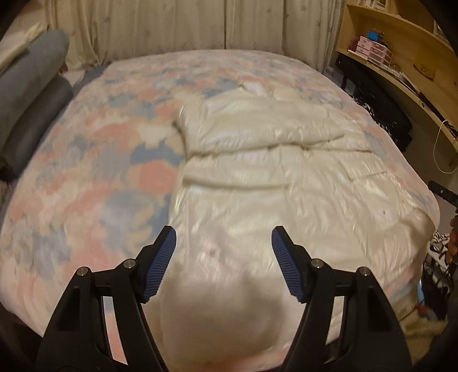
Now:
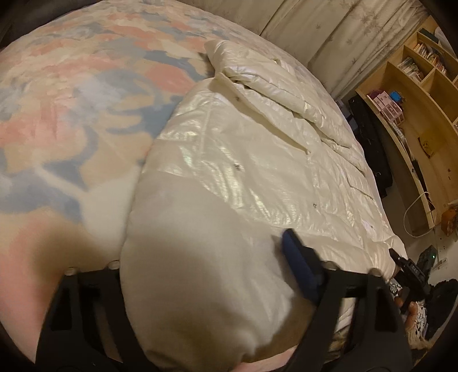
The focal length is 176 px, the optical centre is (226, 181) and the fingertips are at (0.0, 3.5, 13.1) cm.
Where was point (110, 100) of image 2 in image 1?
[127, 222]
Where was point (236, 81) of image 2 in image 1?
[204, 154]
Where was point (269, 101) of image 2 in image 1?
[239, 155]
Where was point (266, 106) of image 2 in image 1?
[236, 165]
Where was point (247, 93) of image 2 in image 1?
[215, 165]
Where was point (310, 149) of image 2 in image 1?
[288, 181]
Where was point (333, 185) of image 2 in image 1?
[320, 203]
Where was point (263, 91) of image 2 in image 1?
[231, 149]
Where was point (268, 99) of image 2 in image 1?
[238, 152]
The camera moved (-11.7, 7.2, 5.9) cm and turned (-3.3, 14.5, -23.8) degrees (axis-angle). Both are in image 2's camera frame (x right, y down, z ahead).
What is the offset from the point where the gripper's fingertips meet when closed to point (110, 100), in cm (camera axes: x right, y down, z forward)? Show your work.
Same point in image 1: (127, 222)
Lens distortion: large, but it has little effect on this depth
With the camera's turn undone = (127, 222) rotated by (3.3, -14.5, 23.8) degrees = (50, 157)
Disparity in x = 50 − 110 = -60 px
Pixels from centre = 50 − 226 = -176 px
Depth = (focal length × move right − pixels from centre × move ahead) ÷ disparity = (176 × (-11.7) − (-176) × 5.9) ÷ (-60) = (-2059.2 − (-1038.4)) ÷ (-60) = -1020.8 ÷ (-60) = 17.0 cm
Right of the camera ≈ -14.9 cm
Down from the camera ≈ -10.3 cm
From the fingertips = (right, down, depth) − fingertips = (-14.9, -10.3, 17.0) − (0.0, 3.5, 13.1) = (-14.9, -13.8, 3.9) cm
Between the fingers? no
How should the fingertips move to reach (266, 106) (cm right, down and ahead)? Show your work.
Same point in image 1: (236, 165)
Lens distortion: small
With the camera's turn undone = (236, 165) rotated by (3.3, -14.5, 23.8) degrees = (200, 151)
Disparity in x = 200 − 266 = -66 px
Pixels from centre = 200 − 226 = -26 px
Depth = (focal length × move right − pixels from centre × move ahead) ÷ disparity = (176 × (-11.7) − (-26) × 5.9) ÷ (-66) = (-2059.2 − (-153.4)) ÷ (-66) = -1905.8 ÷ (-66) = 28.9 cm
Right of the camera ≈ 7.2 cm
Down from the camera ≈ -13.4 cm
From the fingertips = (right, down, depth) − fingertips = (7.2, -13.4, 28.9) − (0.0, 3.5, 13.1) = (7.2, -16.9, 15.8) cm
Between the fingers? no
